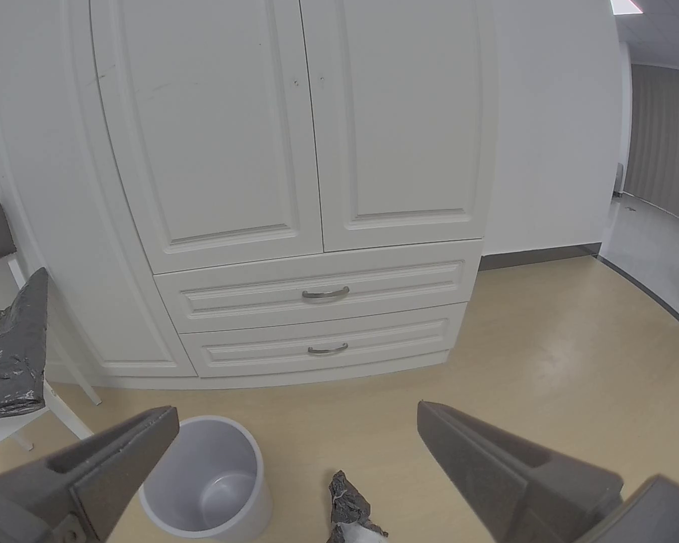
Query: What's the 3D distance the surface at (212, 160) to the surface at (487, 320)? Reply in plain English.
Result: Roughly 111.8 cm.
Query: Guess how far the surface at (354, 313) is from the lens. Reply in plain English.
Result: It's about 65.1 cm away.
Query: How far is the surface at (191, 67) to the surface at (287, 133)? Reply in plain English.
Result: ~21.5 cm
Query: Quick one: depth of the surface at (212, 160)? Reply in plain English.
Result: Roughly 42.6 cm from the viewpoint.
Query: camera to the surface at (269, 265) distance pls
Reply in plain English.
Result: It's 54.7 cm away.
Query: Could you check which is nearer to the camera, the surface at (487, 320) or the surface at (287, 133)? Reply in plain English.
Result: The surface at (287, 133) sits closer.
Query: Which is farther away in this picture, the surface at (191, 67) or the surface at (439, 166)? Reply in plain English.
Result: The surface at (439, 166) sits farther back.
